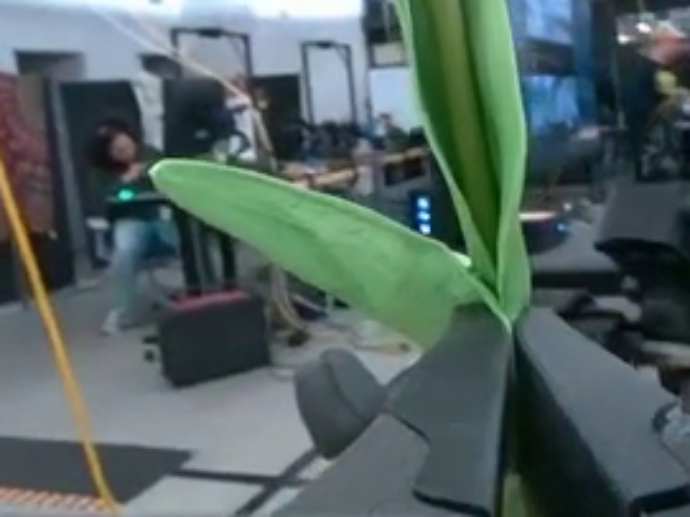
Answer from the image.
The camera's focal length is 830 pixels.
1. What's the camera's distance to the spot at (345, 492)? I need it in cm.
6.3 centimetres.
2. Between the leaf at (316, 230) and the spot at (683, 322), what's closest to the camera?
The leaf at (316, 230).
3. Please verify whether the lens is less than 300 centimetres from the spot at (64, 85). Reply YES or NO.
NO.
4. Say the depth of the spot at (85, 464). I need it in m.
3.394 metres.
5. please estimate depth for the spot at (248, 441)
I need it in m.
3.407 metres.
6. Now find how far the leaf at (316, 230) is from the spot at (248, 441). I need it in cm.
338.9 centimetres.
